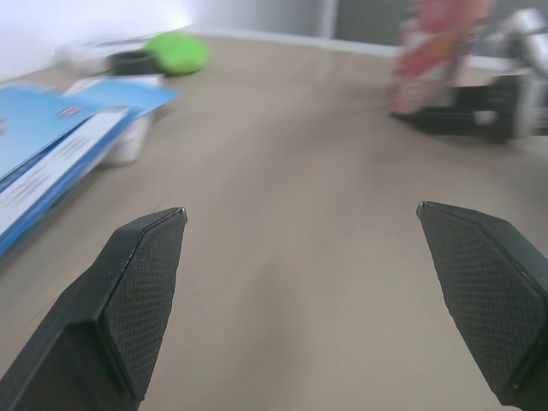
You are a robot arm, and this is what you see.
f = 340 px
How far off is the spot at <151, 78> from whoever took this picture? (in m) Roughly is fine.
~0.41m
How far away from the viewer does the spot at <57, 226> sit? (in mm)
~229mm
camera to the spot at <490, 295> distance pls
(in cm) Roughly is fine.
~7cm
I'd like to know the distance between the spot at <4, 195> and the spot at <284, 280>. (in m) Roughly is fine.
~0.19m
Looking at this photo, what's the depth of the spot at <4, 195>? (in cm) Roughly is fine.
~22cm
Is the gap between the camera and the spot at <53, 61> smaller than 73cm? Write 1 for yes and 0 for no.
1
